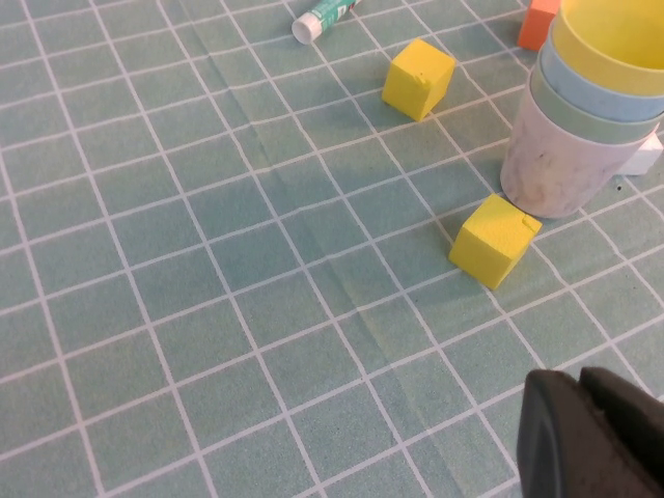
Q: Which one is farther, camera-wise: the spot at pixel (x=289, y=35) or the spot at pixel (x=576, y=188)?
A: the spot at pixel (x=289, y=35)
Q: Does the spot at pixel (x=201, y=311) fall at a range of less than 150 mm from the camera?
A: no
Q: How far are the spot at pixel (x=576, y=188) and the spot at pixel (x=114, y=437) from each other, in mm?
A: 298 mm
